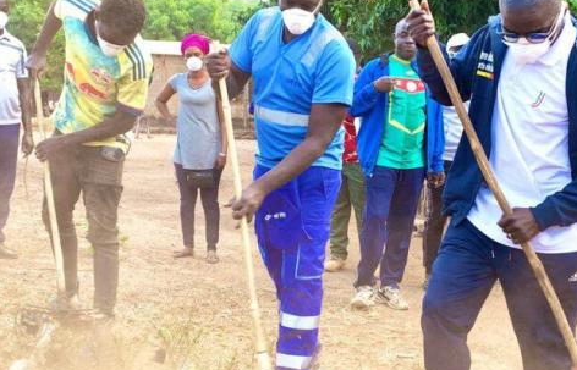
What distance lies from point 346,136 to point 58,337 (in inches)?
138

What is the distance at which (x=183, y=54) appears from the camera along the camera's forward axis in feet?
23.1

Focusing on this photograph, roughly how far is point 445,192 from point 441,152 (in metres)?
3.02

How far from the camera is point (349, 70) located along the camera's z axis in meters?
3.65

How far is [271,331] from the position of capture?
536 cm

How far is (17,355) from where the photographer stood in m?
4.39

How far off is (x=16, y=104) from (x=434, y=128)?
289 cm

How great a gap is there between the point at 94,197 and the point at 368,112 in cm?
215

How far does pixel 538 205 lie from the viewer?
3.02m

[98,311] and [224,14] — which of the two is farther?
[224,14]

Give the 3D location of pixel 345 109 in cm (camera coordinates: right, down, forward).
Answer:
(22, -29, 363)

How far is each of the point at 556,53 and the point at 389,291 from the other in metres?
3.25

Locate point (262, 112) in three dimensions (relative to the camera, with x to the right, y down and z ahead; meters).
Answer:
(-0.11, -0.29, 3.81)

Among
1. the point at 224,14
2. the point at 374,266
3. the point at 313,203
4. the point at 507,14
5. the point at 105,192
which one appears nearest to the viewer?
the point at 507,14

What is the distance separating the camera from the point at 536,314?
3125 mm

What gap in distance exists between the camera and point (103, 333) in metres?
4.22

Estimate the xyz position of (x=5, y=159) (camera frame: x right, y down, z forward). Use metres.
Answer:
(-2.00, -0.18, 6.73)

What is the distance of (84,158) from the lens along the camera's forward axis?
15.1 feet

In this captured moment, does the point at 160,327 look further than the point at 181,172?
No

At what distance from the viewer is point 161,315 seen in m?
5.58

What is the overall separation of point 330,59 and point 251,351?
1963mm

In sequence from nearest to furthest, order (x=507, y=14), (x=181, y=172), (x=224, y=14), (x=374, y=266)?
(x=507, y=14)
(x=374, y=266)
(x=181, y=172)
(x=224, y=14)

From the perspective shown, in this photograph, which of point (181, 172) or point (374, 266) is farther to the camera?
point (181, 172)
